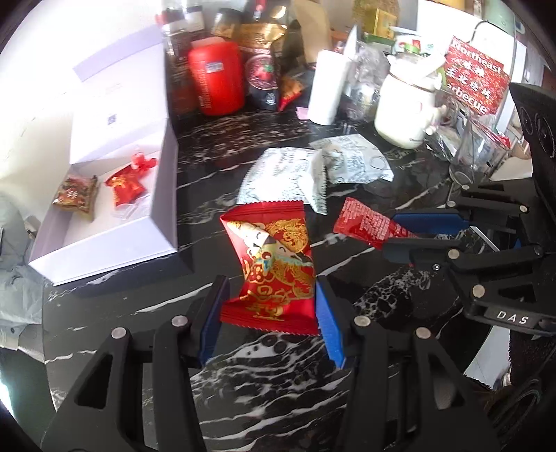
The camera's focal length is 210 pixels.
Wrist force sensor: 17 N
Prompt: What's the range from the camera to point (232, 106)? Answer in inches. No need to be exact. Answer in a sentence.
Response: Looking through the camera, point (232, 106) is about 15 inches away.

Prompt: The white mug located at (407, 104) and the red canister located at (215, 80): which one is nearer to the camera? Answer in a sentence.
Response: Looking at the white mug located at (407, 104) and the red canister located at (215, 80), what sits nearer the lens is the white mug.

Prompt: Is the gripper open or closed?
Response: The gripper is open, with its two fingers spread apart.

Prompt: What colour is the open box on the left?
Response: The open box is white.

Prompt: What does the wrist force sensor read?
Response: The wrist force sensor reads 17 N.

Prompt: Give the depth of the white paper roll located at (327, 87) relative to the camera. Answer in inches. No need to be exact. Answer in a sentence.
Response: In this image, the depth of the white paper roll located at (327, 87) is roughly 11 inches.

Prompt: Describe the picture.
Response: A gripper reaches over a dark marbled counter with a shiny red and orange packet between its fingers, an open white box on the left, other packets and containers behind, and a black robotic device on the right.

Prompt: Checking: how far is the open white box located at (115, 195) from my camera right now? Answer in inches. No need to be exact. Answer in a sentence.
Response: From the viewpoint of this photo, the open white box located at (115, 195) is 9 inches away.

